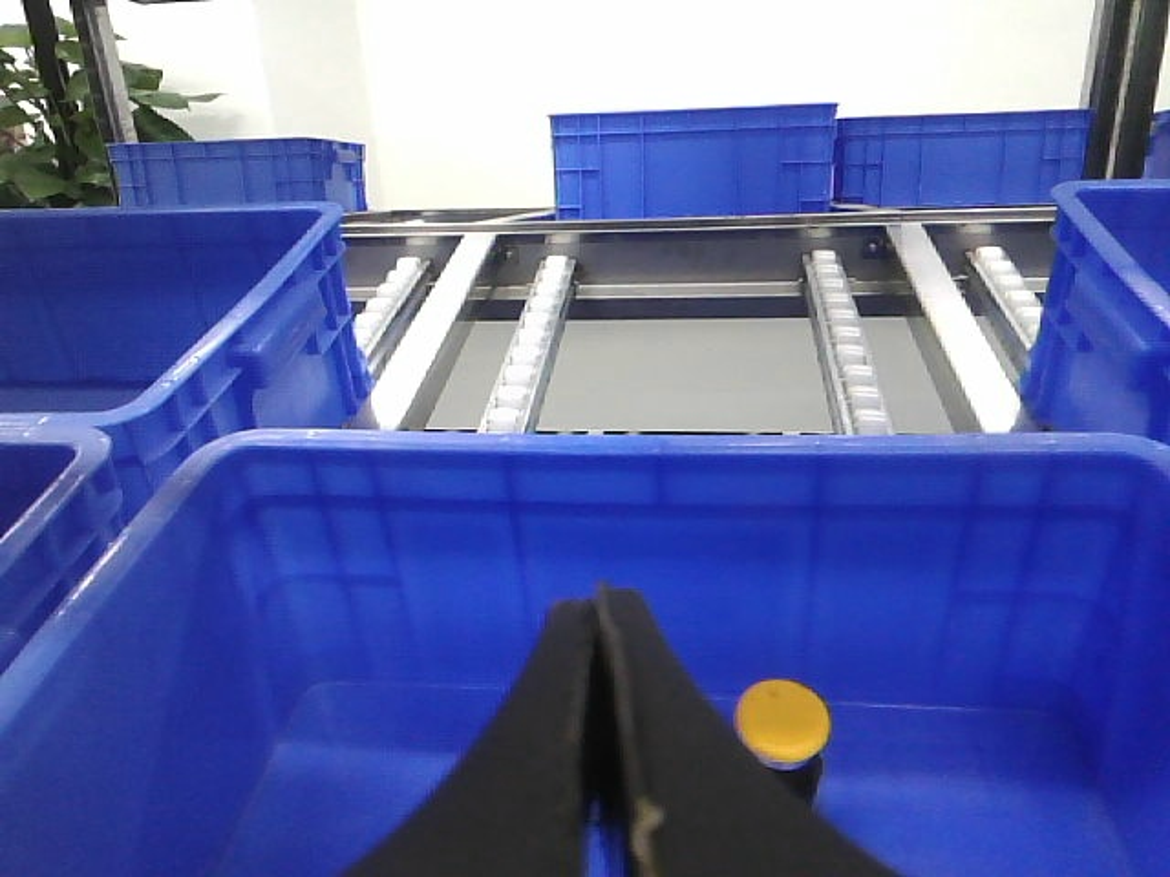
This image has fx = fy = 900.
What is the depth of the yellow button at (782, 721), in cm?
35.8
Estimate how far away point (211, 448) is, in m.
0.420
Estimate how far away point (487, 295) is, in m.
1.046
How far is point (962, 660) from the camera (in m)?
0.444
